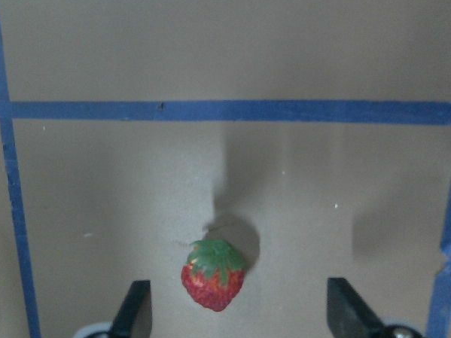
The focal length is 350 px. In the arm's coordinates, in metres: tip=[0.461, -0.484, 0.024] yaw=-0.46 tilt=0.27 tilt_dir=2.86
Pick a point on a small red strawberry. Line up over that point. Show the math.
Small red strawberry: pixel (212, 272)
Spot straight below the gripper: (241, 283)
Offset right in the picture ≈ -0.013 m
Offset up in the picture ≈ 0.007 m
Picture right, in the arm's axes = (cos(yaw), sin(yaw)) = (cos(-0.46), sin(-0.46)) = (0.896, -0.444)
Picture up, in the arm's axes = (-sin(yaw), cos(yaw)) = (0.444, 0.896)
Move = offset right × picture right + offset up × picture up = -0.013 × (0.896, -0.444) + 0.007 × (0.444, 0.896) = (-0.009, 0.012) m
Target = tip + move = (0.461, -0.484) + (-0.009, 0.012) = (0.452, -0.472) m
Length of the move = √((-0.009)² + 0.012²) = 0.015 m
Already lined up (within 0.02 m)? 0.015 < 0.02, so yes
